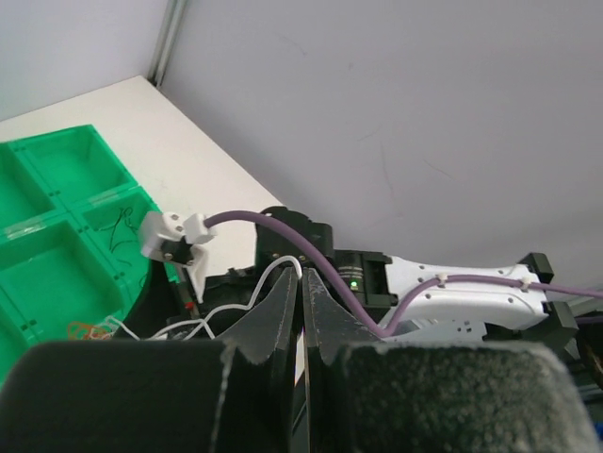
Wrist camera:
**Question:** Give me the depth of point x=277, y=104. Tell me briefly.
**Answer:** 80.5 centimeters or so.

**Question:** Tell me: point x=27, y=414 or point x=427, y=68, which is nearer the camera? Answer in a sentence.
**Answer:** Point x=27, y=414 is nearer.

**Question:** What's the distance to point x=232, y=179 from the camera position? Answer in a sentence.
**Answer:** It's 84.8 centimeters away.

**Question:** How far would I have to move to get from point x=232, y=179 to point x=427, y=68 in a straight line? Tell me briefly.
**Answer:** approx 46.3 centimeters

